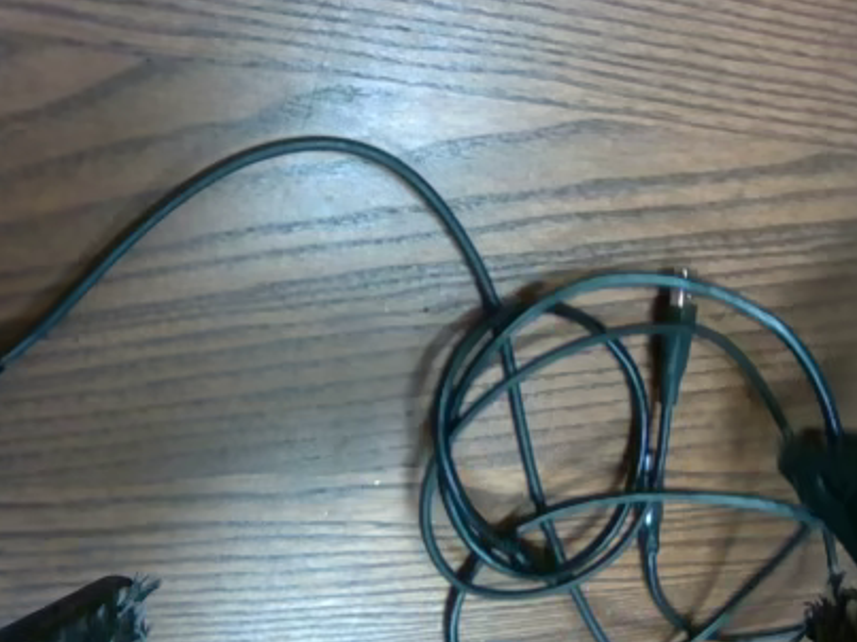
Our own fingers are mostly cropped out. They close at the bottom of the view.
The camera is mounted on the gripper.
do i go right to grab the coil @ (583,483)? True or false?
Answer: True
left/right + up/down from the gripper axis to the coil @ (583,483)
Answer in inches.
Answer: It's 1.4 inches to the right and 3.1 inches down in the gripper's frame.
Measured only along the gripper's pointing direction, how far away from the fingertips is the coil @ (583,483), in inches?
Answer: 5.7 inches from the fingertips.
